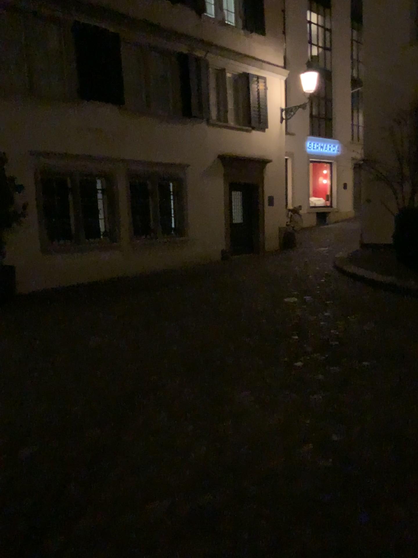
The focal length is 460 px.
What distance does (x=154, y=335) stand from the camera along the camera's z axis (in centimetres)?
489

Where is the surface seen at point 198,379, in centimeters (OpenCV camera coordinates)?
(-8, 83, 359)

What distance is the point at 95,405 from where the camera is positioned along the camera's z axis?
3240 mm

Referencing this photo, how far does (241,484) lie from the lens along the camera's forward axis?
2.23m

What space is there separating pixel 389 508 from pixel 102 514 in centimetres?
128

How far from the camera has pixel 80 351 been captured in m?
4.53

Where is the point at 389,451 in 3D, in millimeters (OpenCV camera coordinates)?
(961, 943, 2418)

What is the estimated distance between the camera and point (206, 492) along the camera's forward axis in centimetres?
218

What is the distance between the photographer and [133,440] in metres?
2.73

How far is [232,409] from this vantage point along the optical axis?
3.03 meters

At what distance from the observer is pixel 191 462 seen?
245 cm

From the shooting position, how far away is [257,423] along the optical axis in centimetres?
283

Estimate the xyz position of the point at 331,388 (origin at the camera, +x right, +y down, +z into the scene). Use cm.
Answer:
(88, 82, 327)

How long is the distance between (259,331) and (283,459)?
2.41 metres
